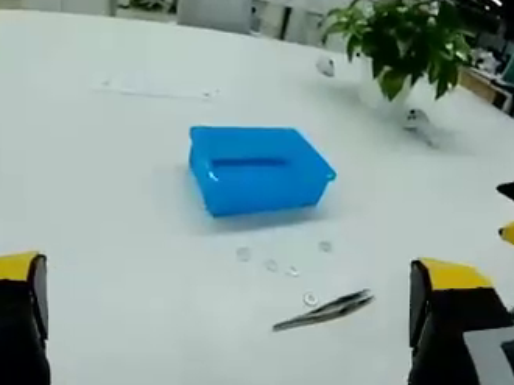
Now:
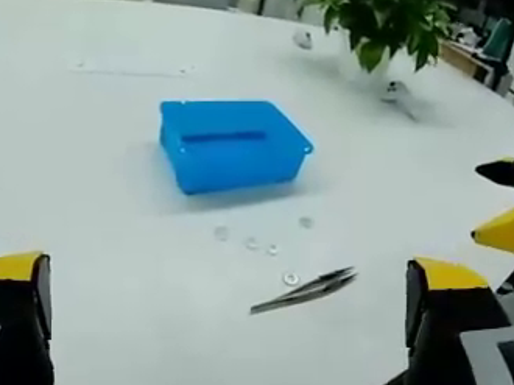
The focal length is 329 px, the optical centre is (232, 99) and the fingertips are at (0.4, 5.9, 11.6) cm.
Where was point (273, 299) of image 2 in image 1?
[294, 318]
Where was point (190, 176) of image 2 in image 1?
[217, 199]
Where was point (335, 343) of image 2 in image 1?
[351, 362]
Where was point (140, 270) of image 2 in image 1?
[165, 288]
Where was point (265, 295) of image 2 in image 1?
[286, 314]
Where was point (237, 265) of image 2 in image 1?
[259, 286]
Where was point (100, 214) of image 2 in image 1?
[126, 232]
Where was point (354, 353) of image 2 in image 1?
[368, 371]
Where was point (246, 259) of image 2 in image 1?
[268, 280]
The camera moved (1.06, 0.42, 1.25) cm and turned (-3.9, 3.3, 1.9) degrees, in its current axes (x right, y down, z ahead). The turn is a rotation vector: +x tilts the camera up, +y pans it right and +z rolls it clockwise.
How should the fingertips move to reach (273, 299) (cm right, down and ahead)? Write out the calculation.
In image 1: (294, 318)
Lens distortion: too large to triangulate
Depth: about 25.5 cm
Right of the camera: about 3.7 cm
Down from the camera: about 17.9 cm
From the fingertips = (right, down, depth) - fingertips = (3.7, 17.9, 25.5) - (0.4, 5.9, 11.6) = (3.3, 12.0, 13.9) cm
If I closed now, would that point be between the fingertips? no
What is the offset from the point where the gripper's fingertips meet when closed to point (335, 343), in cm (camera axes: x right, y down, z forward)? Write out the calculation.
In image 1: (351, 362)
Lens distortion: too large to triangulate
Depth: about 21.8 cm
Right of the camera: about 9.0 cm
Down from the camera: about 21.2 cm
From the fingertips = (right, down, depth) - fingertips = (9.0, 21.2, 21.8) - (0.4, 5.9, 11.6) = (8.6, 15.3, 10.2) cm
If I closed now, would that point be between the fingertips? no
